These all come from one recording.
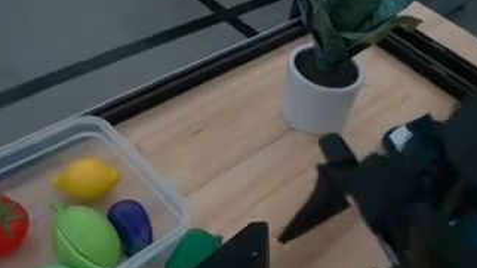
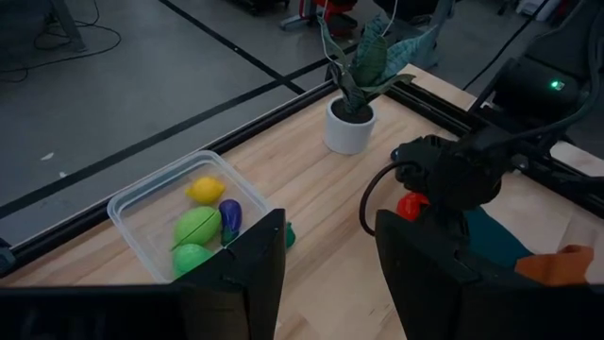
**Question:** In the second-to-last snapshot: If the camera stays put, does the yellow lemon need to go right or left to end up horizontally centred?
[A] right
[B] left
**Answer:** [A]

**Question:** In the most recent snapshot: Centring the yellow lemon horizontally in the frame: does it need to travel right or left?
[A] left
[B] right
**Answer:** [B]

